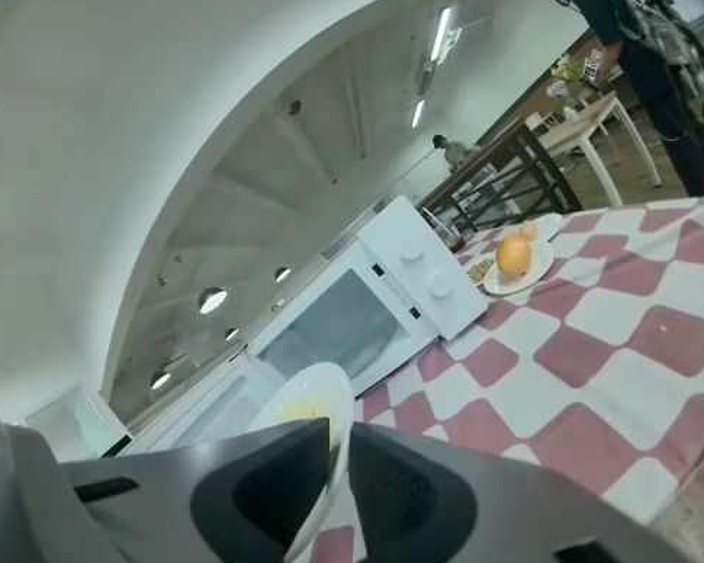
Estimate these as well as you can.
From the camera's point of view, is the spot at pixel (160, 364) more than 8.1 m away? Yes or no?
No
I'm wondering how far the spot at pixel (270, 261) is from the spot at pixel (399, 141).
3.92 m
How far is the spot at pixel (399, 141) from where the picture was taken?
4.37 m
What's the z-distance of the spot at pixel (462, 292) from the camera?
0.34 m
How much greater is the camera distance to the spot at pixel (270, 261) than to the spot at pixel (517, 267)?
4.55 m
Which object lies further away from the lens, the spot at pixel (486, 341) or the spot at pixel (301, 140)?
The spot at pixel (301, 140)
